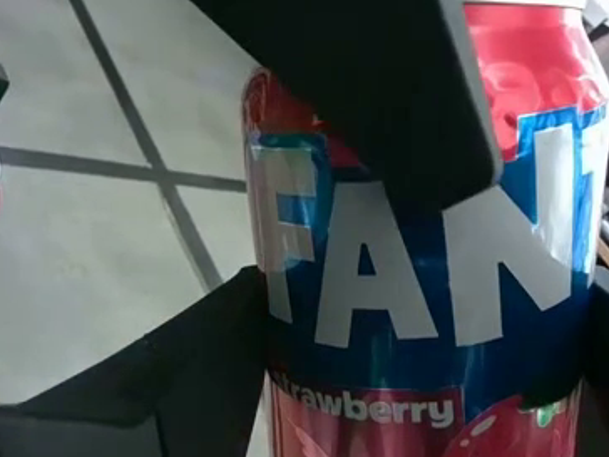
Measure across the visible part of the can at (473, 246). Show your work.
Actual size ~ 5.5 cm
Opposite edges: (256, 246), (594, 246)
Apparent size = 594 - 256 = 338 px
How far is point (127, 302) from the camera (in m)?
1.48
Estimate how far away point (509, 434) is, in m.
0.09
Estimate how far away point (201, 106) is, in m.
2.48
